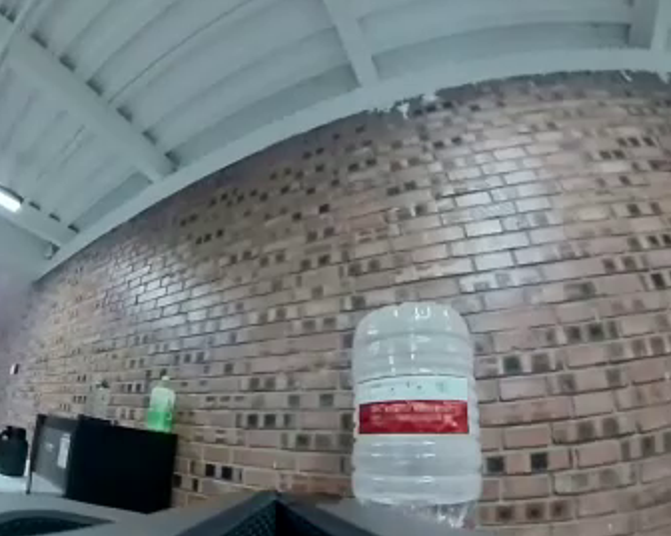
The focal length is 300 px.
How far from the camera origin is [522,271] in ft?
2.760

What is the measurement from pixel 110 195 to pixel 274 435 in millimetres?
2562

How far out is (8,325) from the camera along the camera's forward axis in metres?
2.280

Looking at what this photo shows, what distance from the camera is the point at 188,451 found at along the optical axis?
2.801ft

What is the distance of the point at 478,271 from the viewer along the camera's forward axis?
2.895 feet

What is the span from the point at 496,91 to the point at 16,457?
2581mm

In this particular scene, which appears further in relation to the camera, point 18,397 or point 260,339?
point 18,397

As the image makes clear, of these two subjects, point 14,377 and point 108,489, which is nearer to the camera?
point 108,489

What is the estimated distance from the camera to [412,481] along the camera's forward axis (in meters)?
0.405

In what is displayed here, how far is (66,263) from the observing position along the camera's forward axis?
83.03 inches

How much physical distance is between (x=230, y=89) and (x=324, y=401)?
1.841m

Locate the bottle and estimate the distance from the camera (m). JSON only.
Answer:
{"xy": [418, 405], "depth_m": 0.464}

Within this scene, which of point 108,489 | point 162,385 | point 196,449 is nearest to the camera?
point 108,489

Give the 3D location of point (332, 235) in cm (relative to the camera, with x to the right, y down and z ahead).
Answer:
(-1.0, -12.0, 112.2)

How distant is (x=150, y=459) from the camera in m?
0.740

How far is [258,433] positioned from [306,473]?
0.671ft

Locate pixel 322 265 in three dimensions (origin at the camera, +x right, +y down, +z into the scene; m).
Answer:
(-0.044, -0.012, 1.070)

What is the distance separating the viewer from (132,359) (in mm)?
1178
